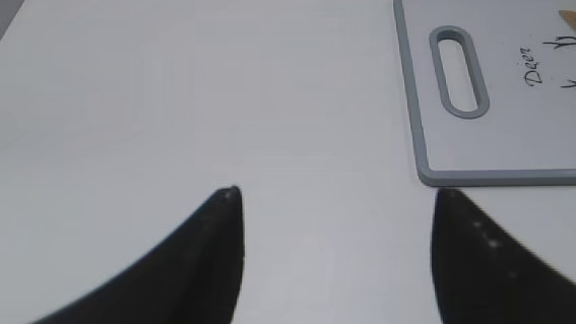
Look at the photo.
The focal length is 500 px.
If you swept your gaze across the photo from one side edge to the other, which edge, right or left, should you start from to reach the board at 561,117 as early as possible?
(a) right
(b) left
(a)
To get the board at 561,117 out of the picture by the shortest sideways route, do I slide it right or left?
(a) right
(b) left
(a)
